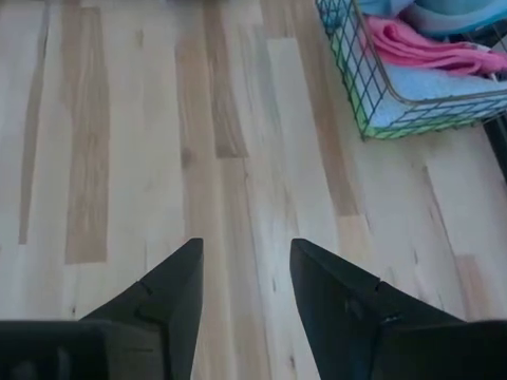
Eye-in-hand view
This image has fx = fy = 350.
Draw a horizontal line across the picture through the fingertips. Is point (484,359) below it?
Yes.
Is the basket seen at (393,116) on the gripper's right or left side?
Right, no doubt.
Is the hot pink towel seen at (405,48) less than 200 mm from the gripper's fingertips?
No.
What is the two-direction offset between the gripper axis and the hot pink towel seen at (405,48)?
Shift 189 mm to the right and 72 mm up.
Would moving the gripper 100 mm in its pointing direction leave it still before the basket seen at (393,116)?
Yes.
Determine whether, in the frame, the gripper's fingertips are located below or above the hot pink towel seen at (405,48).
The gripper's fingertips appear below the hot pink towel seen at (405,48) in the frame.
